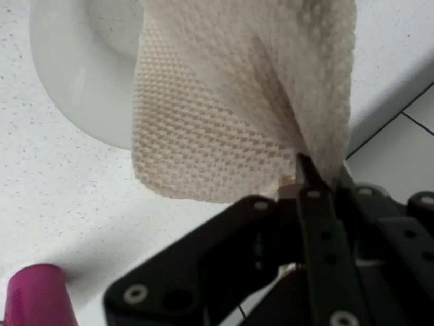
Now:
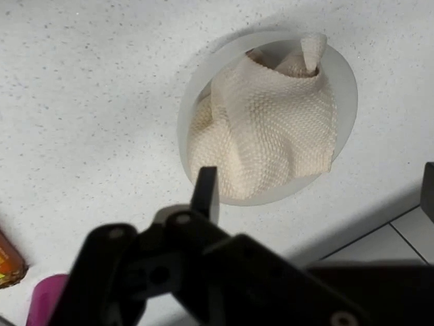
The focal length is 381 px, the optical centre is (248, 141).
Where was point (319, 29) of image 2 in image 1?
out of view
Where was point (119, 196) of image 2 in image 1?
[50, 171]
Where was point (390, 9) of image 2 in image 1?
out of view
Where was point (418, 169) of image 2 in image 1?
[423, 40]
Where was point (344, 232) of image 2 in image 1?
[349, 136]
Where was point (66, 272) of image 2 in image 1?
[36, 261]
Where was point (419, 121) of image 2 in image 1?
out of view
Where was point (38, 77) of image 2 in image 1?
out of view
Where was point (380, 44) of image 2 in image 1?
out of view
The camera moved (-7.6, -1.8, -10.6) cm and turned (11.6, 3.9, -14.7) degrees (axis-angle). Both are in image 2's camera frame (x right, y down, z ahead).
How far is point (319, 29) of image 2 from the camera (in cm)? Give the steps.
In image 1: out of view, so can't triangulate
Estimated depth ~ 43.2 cm
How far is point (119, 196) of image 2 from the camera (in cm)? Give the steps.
In image 1: (50, 171)
Lens distortion: small
With the camera's turn undone = (50, 171) rotated by (-11.6, -3.9, 14.7) degrees = (-1, 194)
Shift in x = -1 - 119 = -120 px
Pixels from centre = -1 - 248 = -249 px
Depth = (focal length * move right - pixels from centre * move ahead) / shift = (381 * (-7.6) - (-249) * (-10.6)) / (-120) = (-2895.6 - 2639.4) / (-120) = -5535 / (-120) = 46.1 cm
